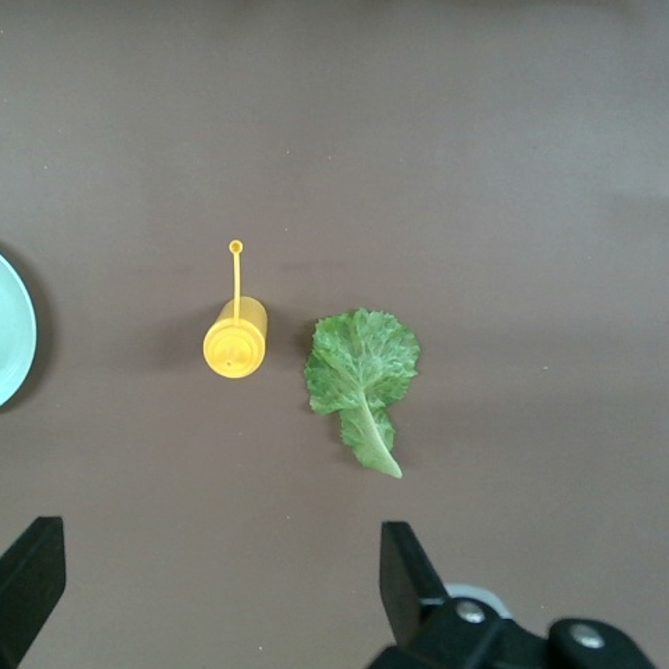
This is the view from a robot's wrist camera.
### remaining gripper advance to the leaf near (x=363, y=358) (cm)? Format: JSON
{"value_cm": 37.6}

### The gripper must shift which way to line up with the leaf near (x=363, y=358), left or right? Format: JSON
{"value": "right"}

